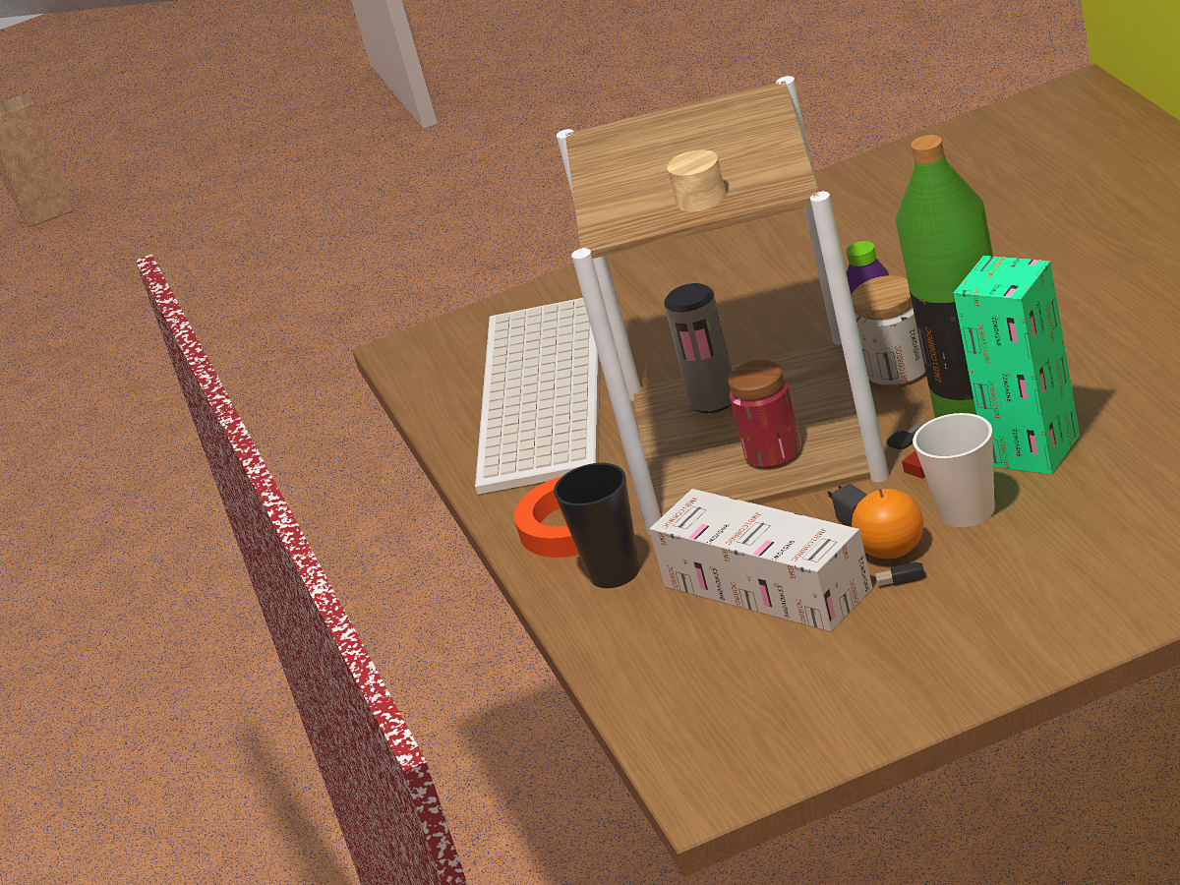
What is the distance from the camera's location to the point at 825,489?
2881mm

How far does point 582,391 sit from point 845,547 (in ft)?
1.747

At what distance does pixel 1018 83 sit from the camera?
18.288 ft

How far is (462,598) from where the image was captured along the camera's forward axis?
178.31 inches

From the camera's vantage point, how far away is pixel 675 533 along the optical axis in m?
2.749

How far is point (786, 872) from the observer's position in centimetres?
381.0

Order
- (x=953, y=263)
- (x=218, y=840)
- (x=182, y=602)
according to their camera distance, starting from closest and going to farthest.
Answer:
(x=953, y=263) < (x=218, y=840) < (x=182, y=602)

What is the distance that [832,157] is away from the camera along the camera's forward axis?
5493 mm

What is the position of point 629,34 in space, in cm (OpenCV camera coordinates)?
(8.6, -88.0, 618.9)

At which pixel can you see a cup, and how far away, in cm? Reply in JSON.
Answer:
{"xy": [600, 522], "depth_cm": 277.2}

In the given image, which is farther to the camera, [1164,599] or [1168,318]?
[1168,318]

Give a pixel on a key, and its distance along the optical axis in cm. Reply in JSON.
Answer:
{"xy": [903, 438], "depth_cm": 292.0}

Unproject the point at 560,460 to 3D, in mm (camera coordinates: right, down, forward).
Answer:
(-30, 19, 3010)

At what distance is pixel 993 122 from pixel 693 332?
66.9cm

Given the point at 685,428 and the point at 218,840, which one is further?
the point at 218,840

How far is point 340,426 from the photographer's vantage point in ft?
16.635

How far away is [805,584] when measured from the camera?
2664 mm

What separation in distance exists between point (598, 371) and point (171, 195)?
304.6 centimetres

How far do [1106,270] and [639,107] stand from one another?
2.848 m
